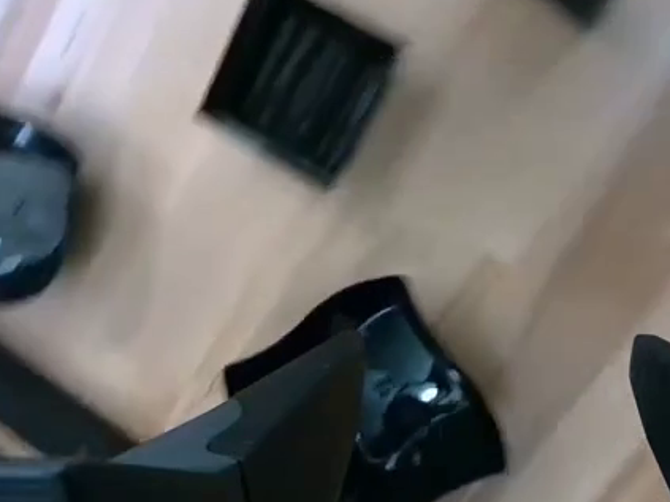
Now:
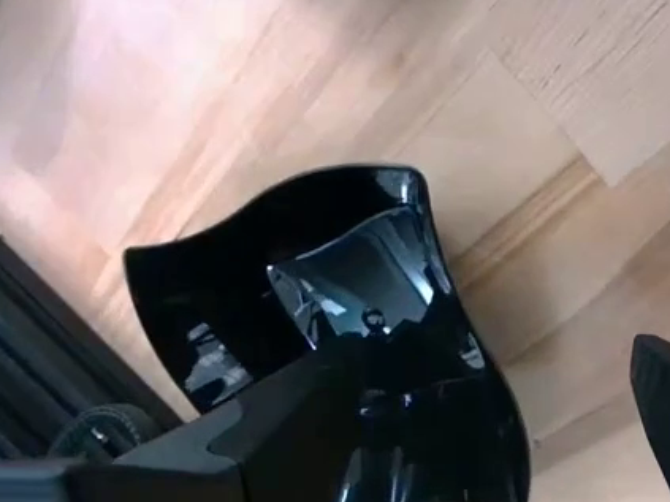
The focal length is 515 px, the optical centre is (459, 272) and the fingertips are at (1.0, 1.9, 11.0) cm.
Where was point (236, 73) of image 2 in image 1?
[269, 255]
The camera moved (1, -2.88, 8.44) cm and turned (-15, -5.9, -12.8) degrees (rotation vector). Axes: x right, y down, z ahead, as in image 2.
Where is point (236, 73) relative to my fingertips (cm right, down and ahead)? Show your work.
In image 1: (269, 255)
Lens distortion: small
With the camera's turn undone = (269, 255) rotated by (15, 5.9, 12.8) degrees = (342, 82)
Parallax in x = 342 - 236 = 106 px
Pixels from centre = 342 - 459 = -117 px
Depth = (focal length × move right - pixels from centre × move ahead) / parallax = (515 × 1 - (-117) × 8.44) / 106 = (515 - (-987.48)) / 106 = 1502.48 / 106 = 14.2 cm
Right of the camera = (x - centre x) × depth / focal length = (236 - 459) × 14.2 / 515 = -6.1 cm
Down from the camera = (y - centre y) × depth / focal length = (73 - 272) × 14.2 / 515 = -5.5 cm
From the fingertips = (right, down, depth) - fingertips = (-6.1, -5.5, 14.2) - (1.0, 1.9, 11.0) = (-7.1, -7.4, 3.2) cm
If I closed now, would that point be between the fingertips? no
